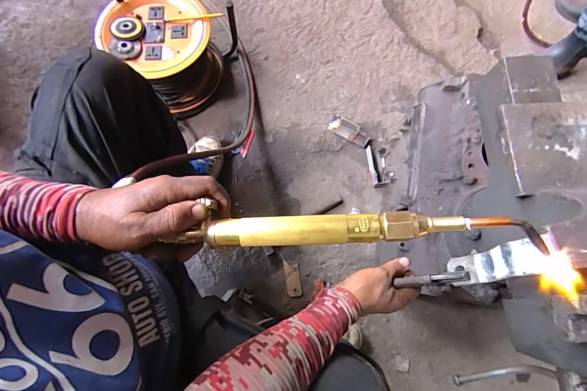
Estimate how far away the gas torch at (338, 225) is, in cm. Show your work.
Endpoints: (187, 230), (550, 253)
Physical span ~ 34.0 cm
Span in pixels = sqrt((550 - 187)**2 + (253 - 230)**2) = 364 px
Focal length ~ 310 px
Depth = focal length * physical span / span in pixels = 310 * 34.0 / 364 = 29.0 cm
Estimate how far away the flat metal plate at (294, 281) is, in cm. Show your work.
Endpoints: (287, 261), (293, 298)
Physical span ~ 10.0 cm
Span in pixels = sqrt((293 - 287)**2 + (298 - 261)**2) = 37 px
Depth = focal length * physical span / span in pixels = 310 * 10.0 / 37 = 83.8 cm
